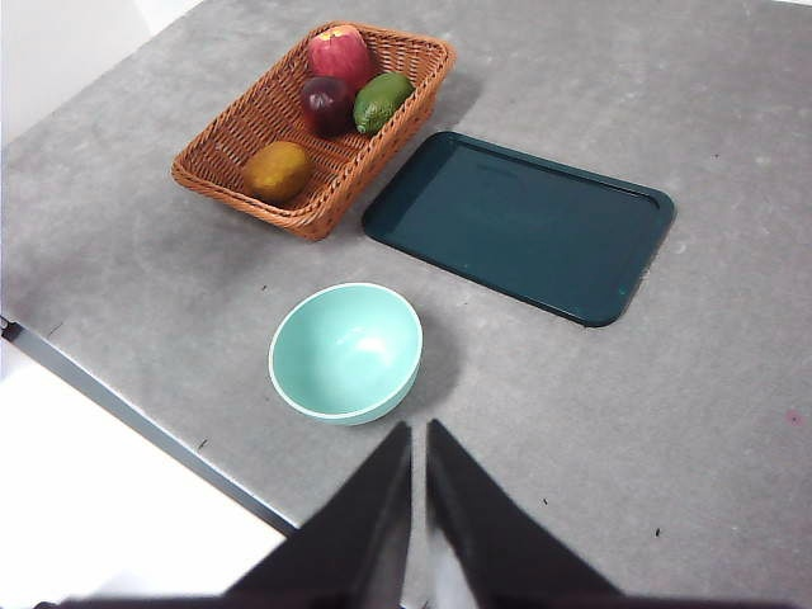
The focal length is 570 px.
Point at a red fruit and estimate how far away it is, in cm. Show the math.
Position in the image: (336, 51)
Edges: (315, 74), (366, 48)
Size in the image = sqrt((366 - 315)^2 + (74 - 48)^2) = 57 px
Real size ≈ 6.4 cm
Distance from the camera = focal length * real size / size in the image = 570 * 6.4 / 57 = 64.0 cm
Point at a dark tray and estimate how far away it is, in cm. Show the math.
Position in the image: (562, 237)
Edges: (401, 170), (645, 267)
Size in the image = sqrt((645 - 401)^2 + (267 - 170)^2) = 263 px
Real size ≈ 26.8 cm
Distance from the camera = focal length * real size / size in the image = 570 * 26.8 / 263 = 58.1 cm
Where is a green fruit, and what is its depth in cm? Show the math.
Position in the image: (387, 89)
Edges: (355, 124), (403, 76)
Size in the image = sqrt((403 - 355)^2 + (124 - 76)^2) = 68 px
Real size ≈ 7.5 cm
Distance from the camera = focal length * real size / size in the image = 570 * 7.5 / 68 = 62.9 cm
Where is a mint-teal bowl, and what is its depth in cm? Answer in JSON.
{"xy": [348, 345], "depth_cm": 48.7}
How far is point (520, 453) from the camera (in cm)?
42.5
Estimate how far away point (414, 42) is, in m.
0.64
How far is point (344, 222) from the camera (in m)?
0.59
